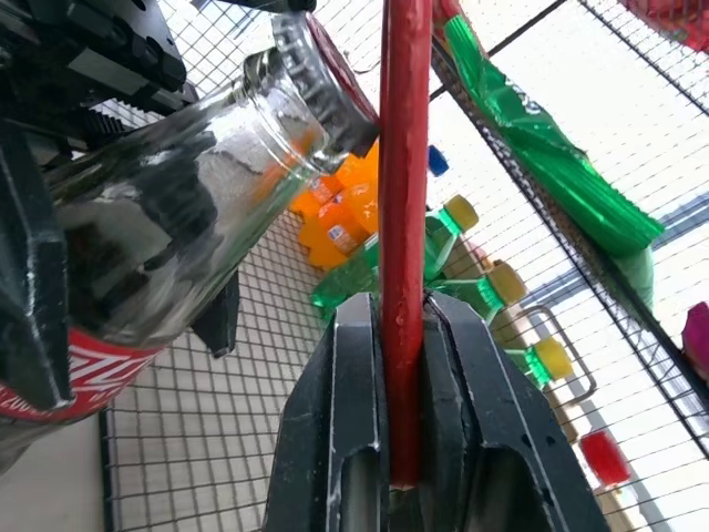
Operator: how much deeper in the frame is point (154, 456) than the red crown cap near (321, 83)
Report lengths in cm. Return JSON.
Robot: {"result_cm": 12.6}
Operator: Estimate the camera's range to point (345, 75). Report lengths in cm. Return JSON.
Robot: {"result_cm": 9.8}
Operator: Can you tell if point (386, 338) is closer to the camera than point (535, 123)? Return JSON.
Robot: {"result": true}
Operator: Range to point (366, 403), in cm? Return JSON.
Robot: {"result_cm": 6.2}
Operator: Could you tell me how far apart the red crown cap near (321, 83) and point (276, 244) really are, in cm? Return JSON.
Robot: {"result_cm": 36.2}
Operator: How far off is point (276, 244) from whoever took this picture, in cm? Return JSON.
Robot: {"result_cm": 45.0}
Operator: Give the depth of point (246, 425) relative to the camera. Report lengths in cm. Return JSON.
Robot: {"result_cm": 28.0}
